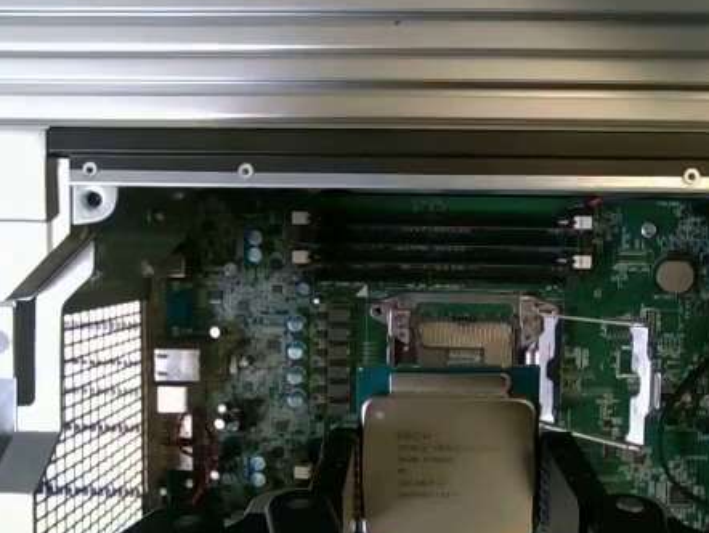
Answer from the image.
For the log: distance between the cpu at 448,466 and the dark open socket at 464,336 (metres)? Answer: 0.202 metres.
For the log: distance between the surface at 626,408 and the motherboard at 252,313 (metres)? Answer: 0.212 metres.
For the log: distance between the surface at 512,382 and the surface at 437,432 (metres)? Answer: 0.023 metres.
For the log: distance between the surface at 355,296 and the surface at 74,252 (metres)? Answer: 0.160 metres.
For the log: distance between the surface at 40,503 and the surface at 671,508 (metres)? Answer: 0.309 metres.
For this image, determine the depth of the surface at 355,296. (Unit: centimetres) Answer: 34.8 centimetres.
